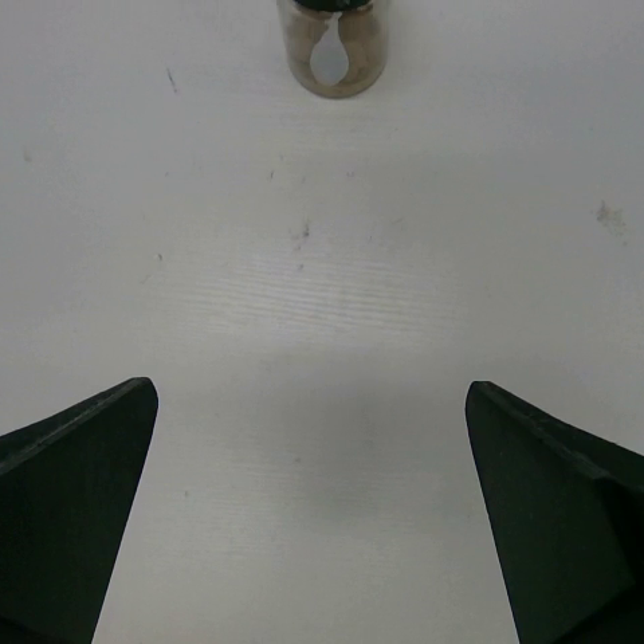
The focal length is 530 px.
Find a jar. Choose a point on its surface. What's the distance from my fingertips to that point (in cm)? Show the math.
Where the fingertips would meet: at (310, 390), depth ≈ 14.9 cm
Jar: at (337, 39), depth ≈ 28.0 cm
Ahead = object depth - fingertip depth = 28.0 - 14.9 = 13.1 cm
Right of the fingertips ≈ 0.9 cm
Down from the fingertips ≈ -17.3 cm
Total distance = √(ahead² + right² + down²) = √(13.1² + 0.9² + (-17.3)²) = 21.7 cm
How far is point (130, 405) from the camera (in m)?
0.13
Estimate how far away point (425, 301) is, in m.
0.33
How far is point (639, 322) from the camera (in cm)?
32.8
